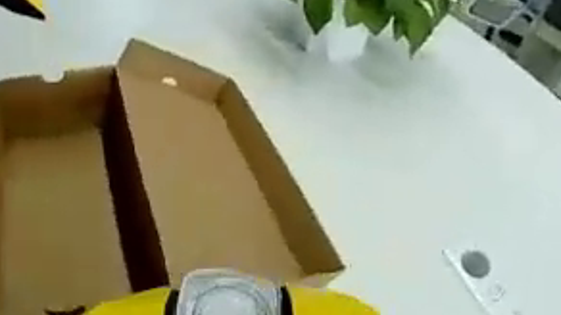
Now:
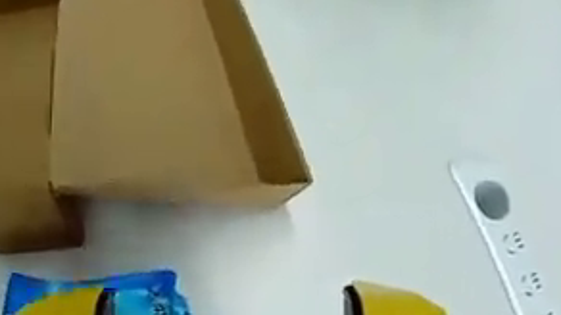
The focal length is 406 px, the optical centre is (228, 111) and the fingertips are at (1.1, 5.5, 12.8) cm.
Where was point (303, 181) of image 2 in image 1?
[338, 270]
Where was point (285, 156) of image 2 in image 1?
[323, 254]
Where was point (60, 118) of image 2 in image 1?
[164, 244]
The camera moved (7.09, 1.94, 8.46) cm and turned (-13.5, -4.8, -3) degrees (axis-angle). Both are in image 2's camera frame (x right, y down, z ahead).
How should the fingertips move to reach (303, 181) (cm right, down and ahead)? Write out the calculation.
In image 1: (338, 270)
Lens distortion: too large to triangulate
Depth: about 25.6 cm
Right of the camera = (x - centre x) * depth / focal length = (303 - 228) * 25.6 / 406 = 4.7 cm
Down from the camera = (y - centre y) * depth / focal length = (181 - 111) * 25.6 / 406 = 4.4 cm
Offset = (right, down, depth) - fingertips = (4.7, 4.4, 25.6) - (1.1, 5.5, 12.8) = (3.6, -1.1, 12.8) cm
If I closed now, would that point be between the fingertips? no
